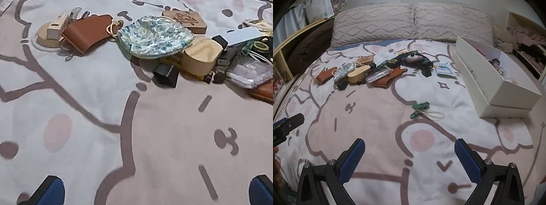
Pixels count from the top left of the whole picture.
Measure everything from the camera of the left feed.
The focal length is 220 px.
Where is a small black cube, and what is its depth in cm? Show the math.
Position in the image: (166, 74)
Endpoints: (152, 71), (178, 77)
Size in pixels = √((178 - 152)² + (77 - 71)²) = 27 px
Actual size ≈ 3.4 cm
Distance = focal length × actual size / size in pixels = 220 × 3.4 / 27 = 27.7 cm
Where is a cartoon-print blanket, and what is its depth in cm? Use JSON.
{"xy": [72, 127], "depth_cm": 21.4}
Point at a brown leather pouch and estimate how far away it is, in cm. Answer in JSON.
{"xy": [85, 34], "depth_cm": 28.3}
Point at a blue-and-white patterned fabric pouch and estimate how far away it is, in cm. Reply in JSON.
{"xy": [157, 36], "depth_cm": 30.9}
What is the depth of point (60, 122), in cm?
21.5
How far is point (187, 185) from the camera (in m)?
0.195
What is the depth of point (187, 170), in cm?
20.6
